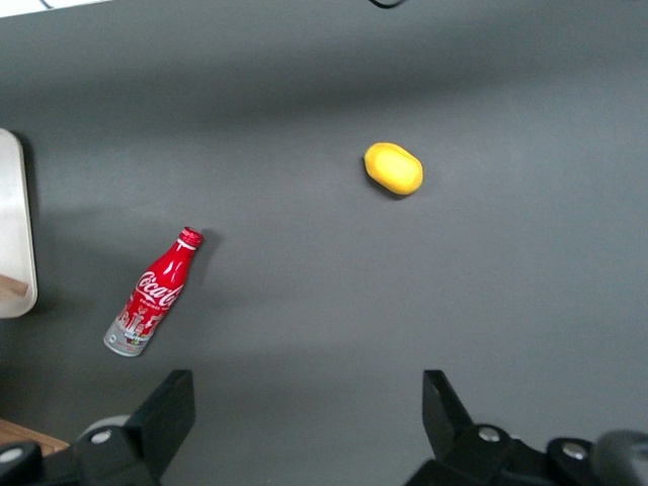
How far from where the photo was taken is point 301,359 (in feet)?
1.836

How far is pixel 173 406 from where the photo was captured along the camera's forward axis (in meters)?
0.125

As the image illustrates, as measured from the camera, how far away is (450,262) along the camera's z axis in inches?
21.70

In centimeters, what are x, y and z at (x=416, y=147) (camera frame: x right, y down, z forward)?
(12.4, -13.6, 54.8)

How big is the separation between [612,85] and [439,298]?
383mm

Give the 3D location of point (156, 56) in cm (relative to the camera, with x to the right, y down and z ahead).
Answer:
(-24.6, -26.8, 55.3)

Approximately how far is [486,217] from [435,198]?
0.249ft

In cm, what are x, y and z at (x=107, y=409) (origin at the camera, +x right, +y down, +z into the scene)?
(-32.5, 24.5, 56.9)

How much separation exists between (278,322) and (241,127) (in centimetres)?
28.4

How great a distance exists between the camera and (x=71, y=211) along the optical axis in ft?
1.848

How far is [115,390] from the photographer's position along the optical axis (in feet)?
1.864

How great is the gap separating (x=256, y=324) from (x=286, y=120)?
0.961ft

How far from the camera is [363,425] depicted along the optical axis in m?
0.560

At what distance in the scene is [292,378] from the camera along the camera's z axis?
56.1cm

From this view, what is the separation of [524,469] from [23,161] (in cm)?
70.1

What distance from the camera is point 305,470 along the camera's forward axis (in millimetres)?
564

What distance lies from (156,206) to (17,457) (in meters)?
0.510

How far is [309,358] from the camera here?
559 mm
